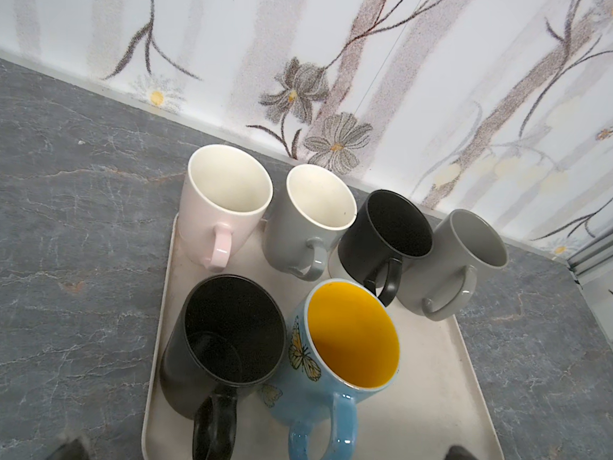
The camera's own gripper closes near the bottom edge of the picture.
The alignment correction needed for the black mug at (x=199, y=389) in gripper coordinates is 4.1 cm to the left and 9.6 cm down.
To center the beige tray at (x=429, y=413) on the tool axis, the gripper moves 18.3 cm to the right and 22.5 cm down.
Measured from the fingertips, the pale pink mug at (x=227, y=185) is 29.4 cm away.
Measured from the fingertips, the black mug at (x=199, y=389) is 15.6 cm away.
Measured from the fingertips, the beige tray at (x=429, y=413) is 35.7 cm away.
